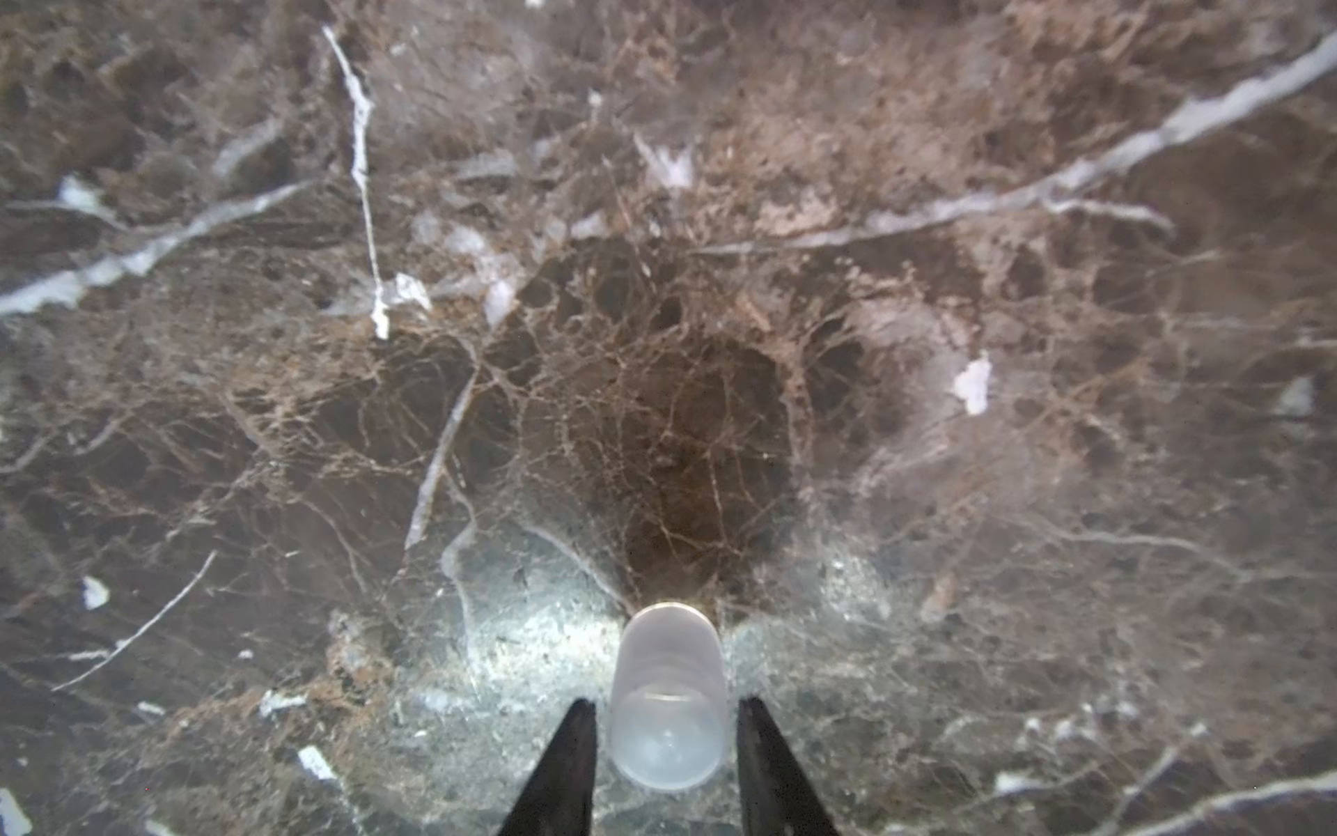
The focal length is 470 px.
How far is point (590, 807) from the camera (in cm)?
8.1
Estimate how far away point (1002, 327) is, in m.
0.098
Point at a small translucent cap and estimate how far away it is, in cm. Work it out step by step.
Location: (670, 703)
Opposite edges: (611, 697), (726, 697)
Apparent size = 726 − 611 = 115 px
Actual size ≈ 2.3 cm
Depth = focal length × actual size / apparent size = 470 × 2.3 / 115 = 9.4 cm
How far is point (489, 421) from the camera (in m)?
0.106
